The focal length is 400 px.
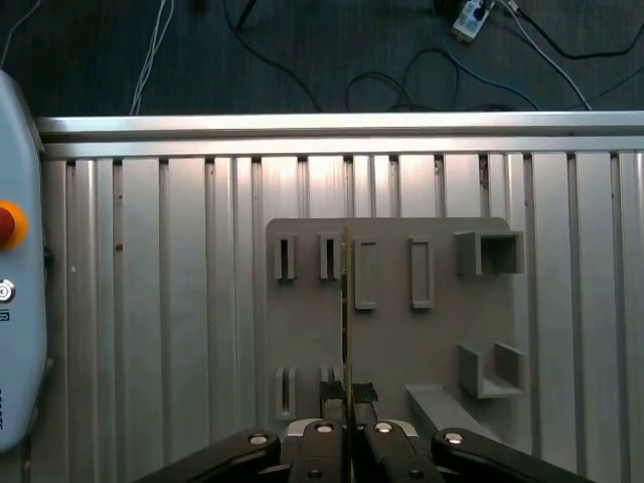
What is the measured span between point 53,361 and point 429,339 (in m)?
0.318

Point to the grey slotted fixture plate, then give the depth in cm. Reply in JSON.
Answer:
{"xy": [403, 337], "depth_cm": 33.6}

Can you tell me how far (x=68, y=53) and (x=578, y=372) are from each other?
1.481 meters

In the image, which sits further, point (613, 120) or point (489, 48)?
point (489, 48)

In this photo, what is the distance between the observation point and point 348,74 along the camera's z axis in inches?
47.43

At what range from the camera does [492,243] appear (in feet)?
1.096

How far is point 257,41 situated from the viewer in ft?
3.933

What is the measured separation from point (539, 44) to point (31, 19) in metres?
1.567

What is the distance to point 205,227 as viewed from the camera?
0.342 meters

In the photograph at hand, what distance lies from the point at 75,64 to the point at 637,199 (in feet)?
4.669

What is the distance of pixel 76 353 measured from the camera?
0.335m

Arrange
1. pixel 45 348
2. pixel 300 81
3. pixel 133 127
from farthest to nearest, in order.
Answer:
pixel 300 81 > pixel 133 127 > pixel 45 348

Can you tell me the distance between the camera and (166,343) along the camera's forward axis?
1.107 feet

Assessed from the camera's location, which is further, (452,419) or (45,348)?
(45,348)

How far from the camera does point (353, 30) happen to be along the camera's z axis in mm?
1204

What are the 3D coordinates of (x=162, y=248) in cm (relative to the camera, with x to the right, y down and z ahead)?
(-13.6, 0.1, 34.3)

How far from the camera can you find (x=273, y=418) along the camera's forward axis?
333 mm

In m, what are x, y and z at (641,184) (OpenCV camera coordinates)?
(0.288, -0.056, 0.353)
